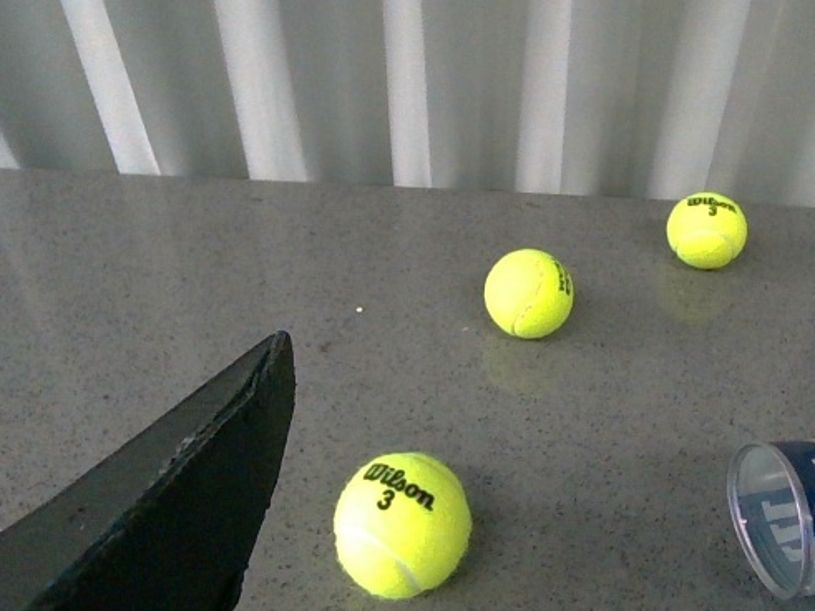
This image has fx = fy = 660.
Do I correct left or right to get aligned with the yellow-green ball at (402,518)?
left

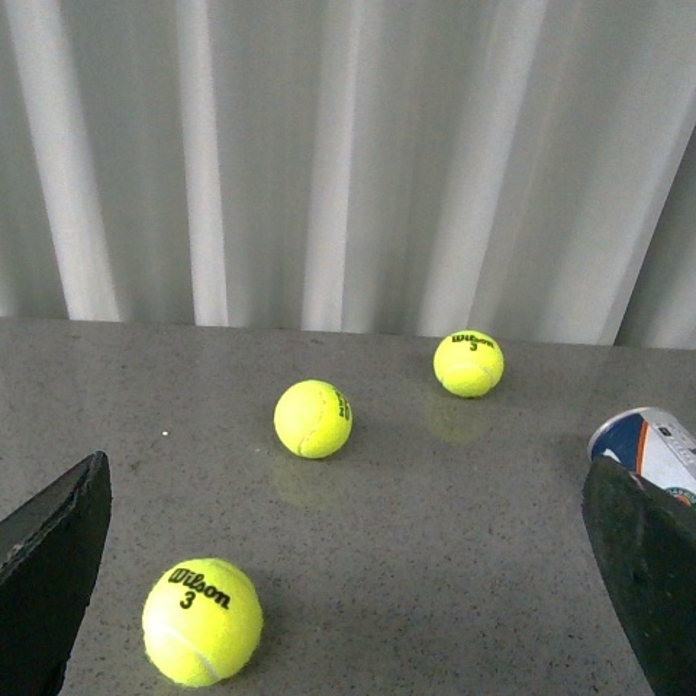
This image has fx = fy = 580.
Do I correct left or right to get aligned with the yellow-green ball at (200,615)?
left

